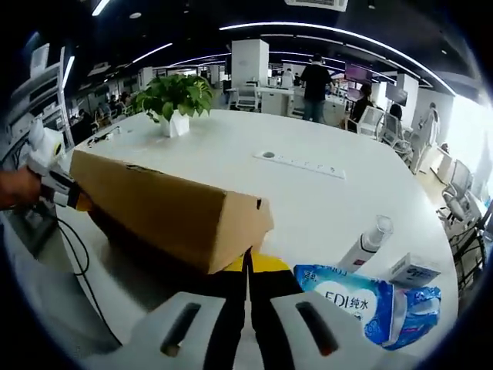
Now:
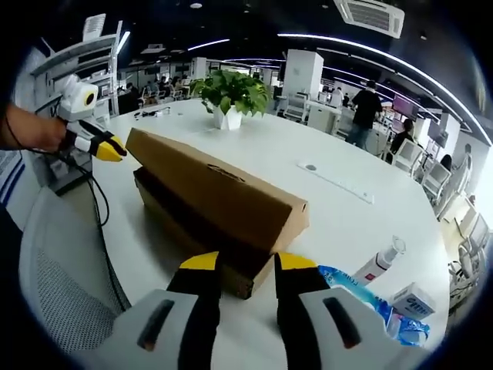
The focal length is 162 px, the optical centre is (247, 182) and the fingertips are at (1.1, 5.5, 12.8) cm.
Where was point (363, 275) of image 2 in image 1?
[350, 262]
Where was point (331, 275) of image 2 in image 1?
[313, 273]
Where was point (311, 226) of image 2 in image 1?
[277, 224]
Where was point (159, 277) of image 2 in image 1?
[140, 310]
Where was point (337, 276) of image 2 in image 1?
[321, 271]
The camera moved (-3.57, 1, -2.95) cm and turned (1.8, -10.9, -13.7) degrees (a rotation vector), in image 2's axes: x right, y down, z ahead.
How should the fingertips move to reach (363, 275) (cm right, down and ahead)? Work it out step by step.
In image 1: (350, 262)
Lens distortion: too large to triangulate
Depth: about 17.2 cm
Right of the camera: about 18.0 cm
Down from the camera: about 14.5 cm
From the fingertips = (right, down, depth) - fingertips = (18.0, 14.5, 17.2) - (1.1, 5.5, 12.8) = (16.9, 9.0, 4.4) cm
Is that point where the fingertips would close? no
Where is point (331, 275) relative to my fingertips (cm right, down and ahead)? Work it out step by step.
In image 1: (313, 273)
Lens distortion: too large to triangulate
Depth: about 18.4 cm
Right of the camera: about 12.3 cm
Down from the camera: about 13.6 cm
From the fingertips = (right, down, depth) - fingertips = (12.3, 13.6, 18.4) - (1.1, 5.5, 12.8) = (11.2, 8.1, 5.6) cm
Is that point where the fingertips would close? no
